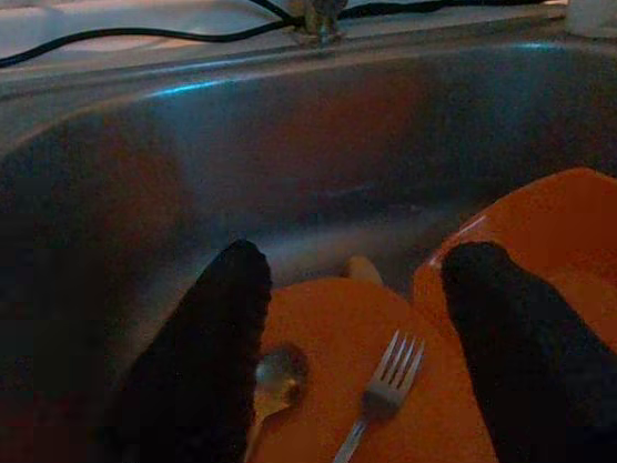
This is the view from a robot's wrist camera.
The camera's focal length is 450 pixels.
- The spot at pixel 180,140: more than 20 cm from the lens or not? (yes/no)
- Yes.
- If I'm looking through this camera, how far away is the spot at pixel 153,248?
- 32.2 cm.
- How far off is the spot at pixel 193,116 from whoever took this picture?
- 31.0 cm.
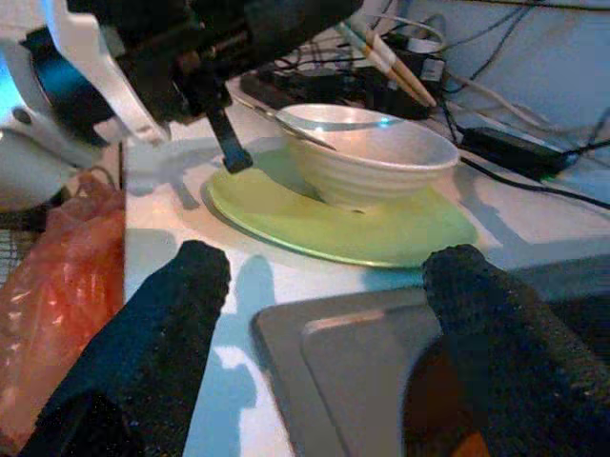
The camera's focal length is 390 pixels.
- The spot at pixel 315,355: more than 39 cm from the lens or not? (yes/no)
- No.
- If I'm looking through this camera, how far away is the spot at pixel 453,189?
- 42.8 cm.
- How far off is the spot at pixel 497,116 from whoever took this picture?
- 58.7 cm.
